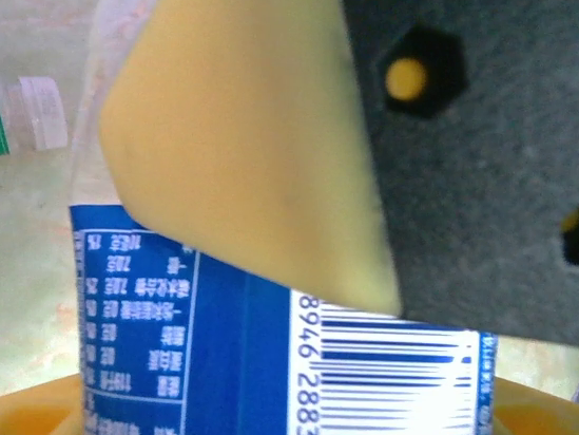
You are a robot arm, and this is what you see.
Quick check: how far is pixel column 36, row 90 from pixel column 15, row 36, in centimeters? Digits only.
7.6
Quick check: how far is pixel column 51, row 326 from pixel column 349, row 362, in centimeters? Digits only.
22.2
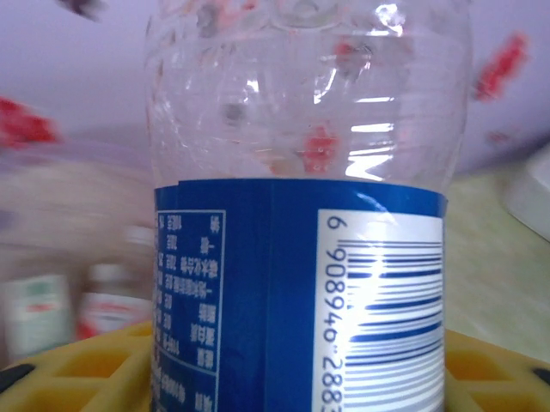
Quick check: how far is pixel column 76, row 104 from pixel column 64, row 45, in centimeters? Digits only.
7.0
Quick check: how far is pixel column 70, row 199 from pixel column 531, row 81, in centimeters? Digits only.
75.2
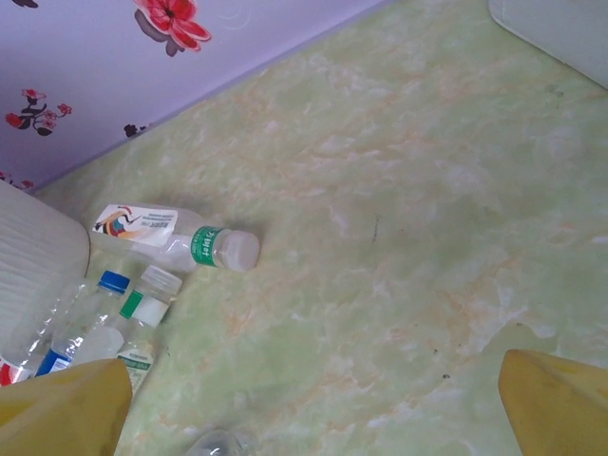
Quick check: how far is pixel column 167, row 326 from pixel column 445, row 426, in centimeters? Digits only.
29.2
Quick check: how far is pixel column 0, row 281 from pixel column 432, row 190, in centimeters? Digits only.
48.2
